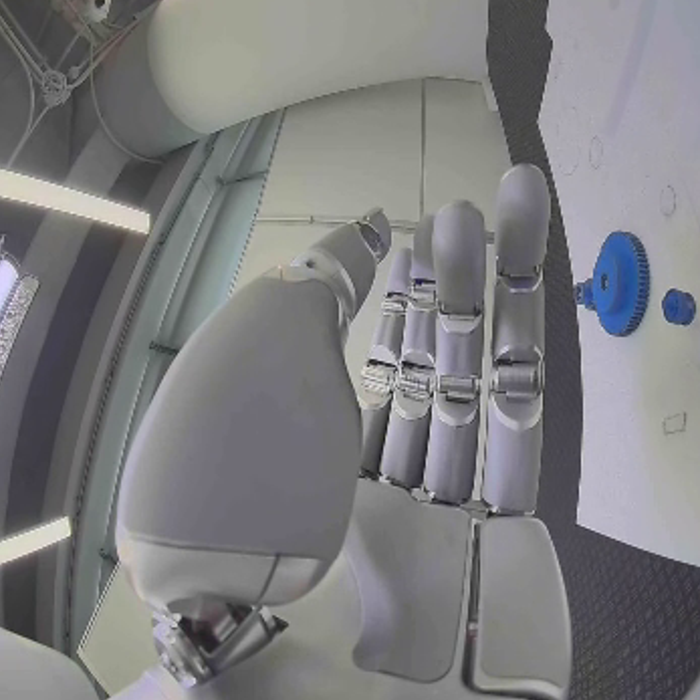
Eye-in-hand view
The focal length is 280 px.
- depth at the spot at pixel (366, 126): 119.2 cm
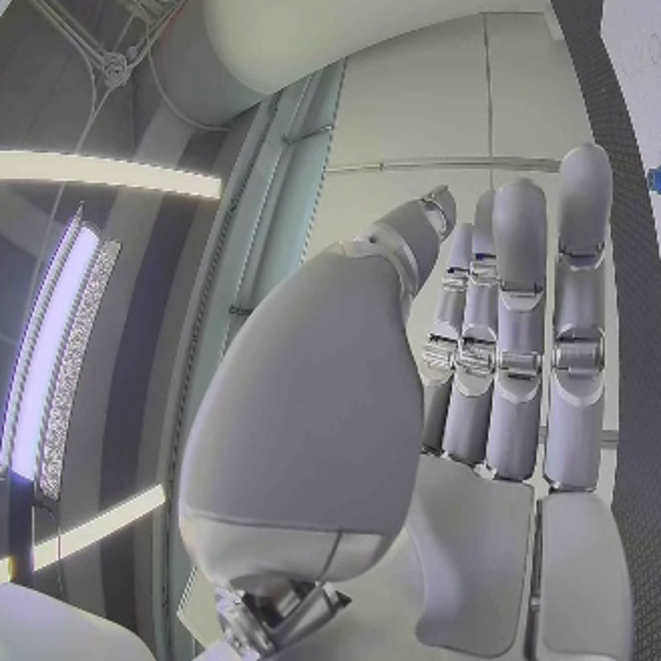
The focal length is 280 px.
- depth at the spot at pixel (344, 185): 120.2 cm
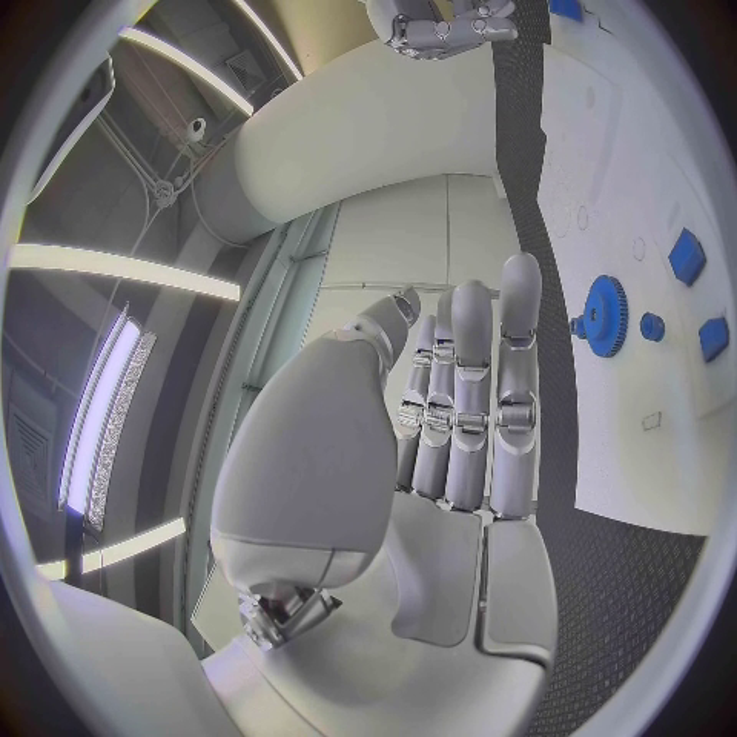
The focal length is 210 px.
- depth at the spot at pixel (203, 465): 146.7 cm
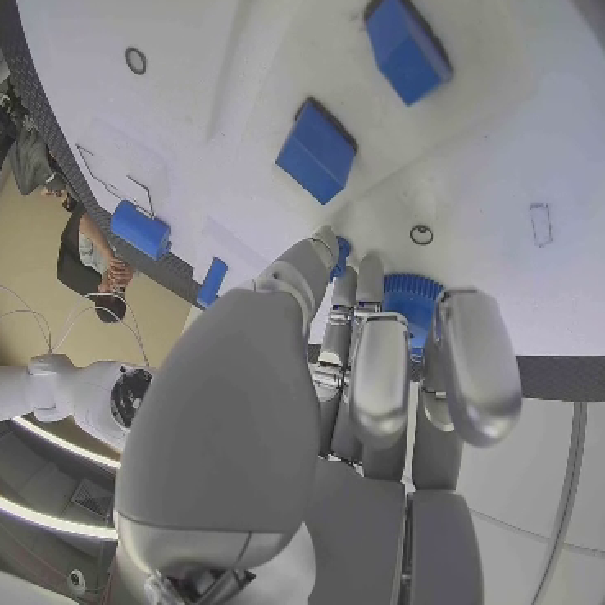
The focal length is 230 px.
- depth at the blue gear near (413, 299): 11.8 cm
